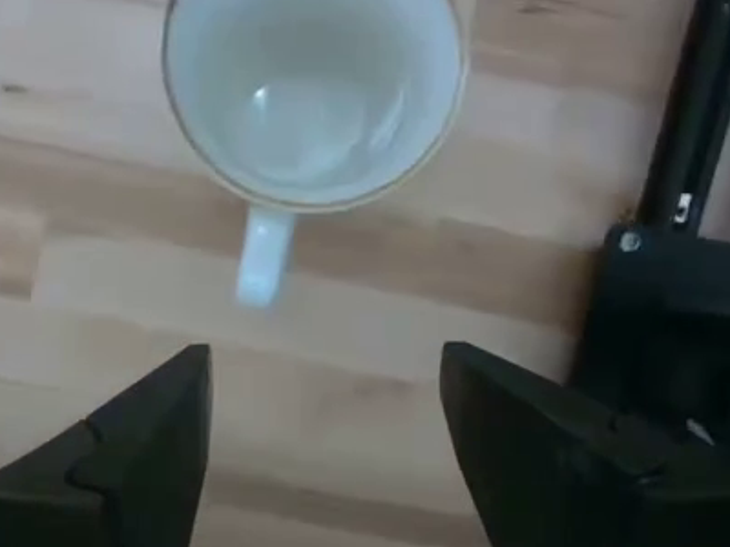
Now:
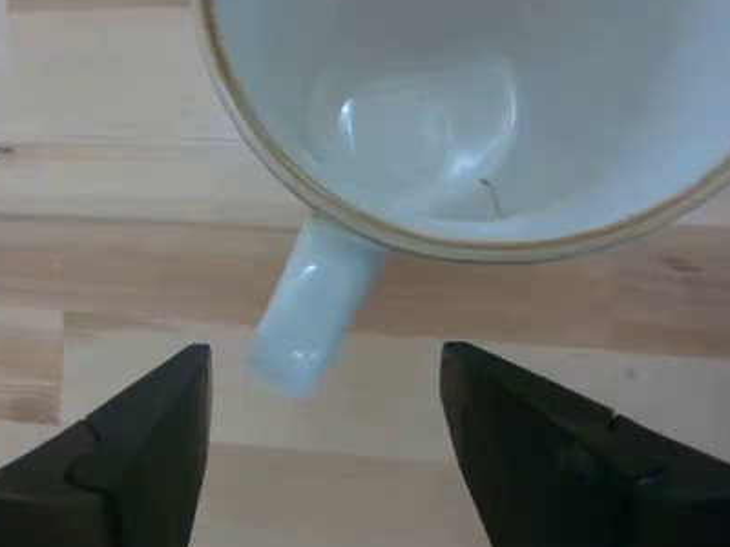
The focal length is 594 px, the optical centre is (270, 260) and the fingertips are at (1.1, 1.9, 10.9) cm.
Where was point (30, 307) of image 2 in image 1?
[17, 210]
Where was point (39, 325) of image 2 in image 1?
[23, 225]
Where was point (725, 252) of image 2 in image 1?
[496, 243]
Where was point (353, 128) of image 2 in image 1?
[264, 107]
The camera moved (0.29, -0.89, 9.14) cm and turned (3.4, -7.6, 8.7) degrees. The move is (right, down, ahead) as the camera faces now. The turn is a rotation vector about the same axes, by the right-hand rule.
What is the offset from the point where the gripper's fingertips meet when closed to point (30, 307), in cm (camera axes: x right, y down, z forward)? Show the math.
Match in image 1: (17, 210)
Lens distortion: small
Without the rotation = (17, 210) rotated by (-3.4, 7.6, -8.7) degrees = (104, 278)
Shift in x = 104 - 30 = 74 px
Pixels from centre = 104 - 270 = -166 px
Depth = (focal length · move right - pixels from centre · move ahead) / shift = (594 · 0.29 - (-166) · 9.14) / 74 = (172.26 - (-1517.24)) / 74 = 1689.5 / 74 = 22.8 cm
Right of the camera = (x - centre x) · depth / focal length = (30 - 270) · 22.8 / 594 = -9.2 cm
Down from the camera = (y - centre y) · depth / focal length = (307 - 260) · 22.8 / 594 = 1.8 cm
From the fingertips = (right, down, depth) - fingertips = (-9.2, 1.8, 22.8) - (1.1, 1.9, 10.9) = (-10.3, -0.1, 11.9) cm
Would the fingertips close on that exact spot? no
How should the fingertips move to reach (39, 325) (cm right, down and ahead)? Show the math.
Match in image 1: (23, 225)
Lens distortion: small
Without the rotation = (23, 225) rotated by (-3.4, 7.6, -8.7) degrees = (111, 291)
Shift in x = 111 - 39 = 72 px
Pixels from centre = 111 - 270 = -159 px
Depth = (focal length · move right - pixels from centre · move ahead) / shift = (594 · 0.29 - (-159) · 9.14) / 72 = (172.26 - (-1453.26)) / 72 = 1625.52 / 72 = 22.6 cm
Right of the camera = (x - centre x) · depth / focal length = (39 - 270) · 22.6 / 594 = -8.8 cm
Down from the camera = (y - centre y) · depth / focal length = (325 - 260) · 22.6 / 594 = 2.5 cm
From the fingertips = (right, down, depth) - fingertips = (-8.8, 2.5, 22.6) - (1.1, 1.9, 10.9) = (-9.9, 0.6, 11.7) cm
Would the fingertips close on that exact spot? no
